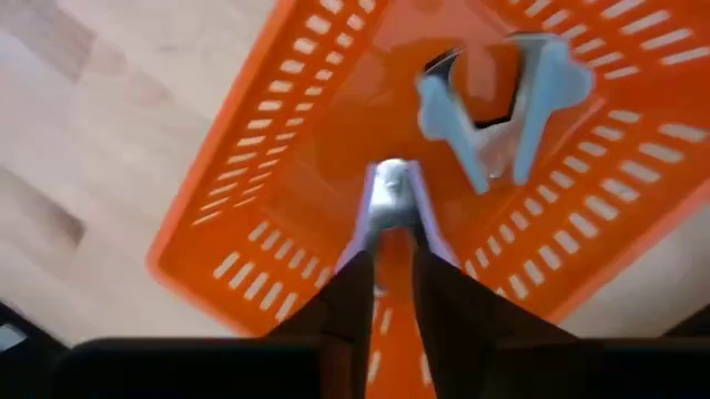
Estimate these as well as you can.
Q: For the next grasp on the light blue staple remover at 537,112, shift left or shift right?
A: right
Q: How much more must the gripper move forward for its fingers to be level with the light blue staple remover at 537,112?
A: around 1.2 inches
Q: How far are the pincers' tips from the purple staple remover at 391,200?
A: around 0.8 inches
